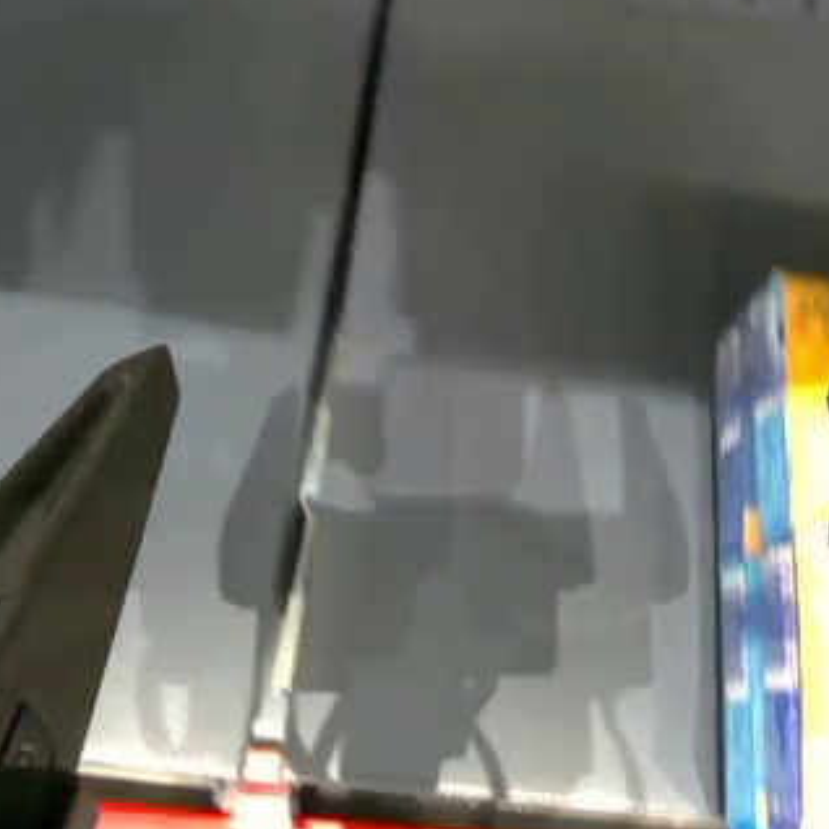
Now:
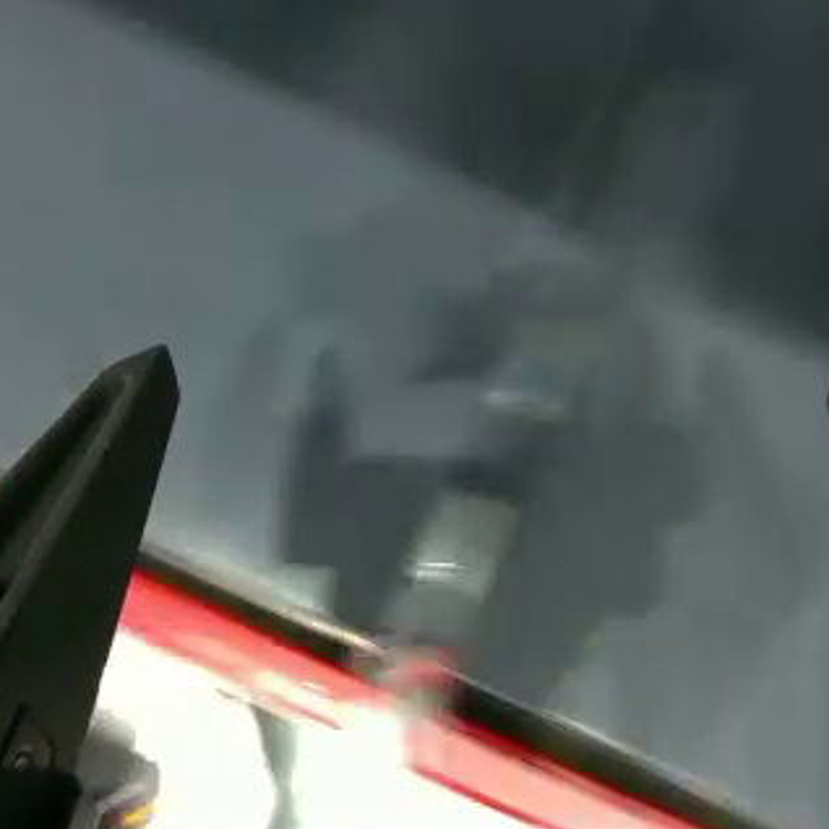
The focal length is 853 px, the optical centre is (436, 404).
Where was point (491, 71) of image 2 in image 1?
[172, 216]
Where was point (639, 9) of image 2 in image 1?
[290, 127]
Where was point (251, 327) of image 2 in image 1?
hidden
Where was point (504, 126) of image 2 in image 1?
[196, 260]
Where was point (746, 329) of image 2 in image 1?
[460, 373]
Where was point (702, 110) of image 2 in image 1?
[368, 198]
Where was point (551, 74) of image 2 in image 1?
[227, 203]
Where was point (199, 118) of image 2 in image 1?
out of view
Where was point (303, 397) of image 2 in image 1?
hidden
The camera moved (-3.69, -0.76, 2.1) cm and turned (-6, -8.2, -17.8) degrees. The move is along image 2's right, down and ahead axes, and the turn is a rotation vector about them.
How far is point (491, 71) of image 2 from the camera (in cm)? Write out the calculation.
In image 1: (172, 216)
Lens distortion: small
With the camera's turn undone = (172, 216) rotated by (6, 8.2, 17.8) degrees = (376, 74)
Disparity in x = 376 - 491 = -115 px
Pixels from centre = 376 - 436 = -60 px
Depth = (focal length * move right - pixels from centre * move ahead) / disparity = (853 * (-3.69) - (-60) * 2.1) / (-115) = (-3147.57 - (-126)) / (-115) = -3021.57 / (-115) = 26.3 cm
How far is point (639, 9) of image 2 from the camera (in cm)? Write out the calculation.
In image 1: (290, 127)
Lens distortion: small
With the camera's turn undone = (290, 127) rotated by (6, 8.2, 17.8) degrees = (517, 14)
Disparity in x = 517 - 639 = -122 px
Pixels from centre = 517 - 436 = 81 px
Depth = (focal length * move right - pixels from centre * move ahead) / disparity = (853 * (-3.69) - 81 * 2.1) / (-122) = (-3147.57 - 170.1) / (-122) = -3317.67 / (-122) = 27.2 cm
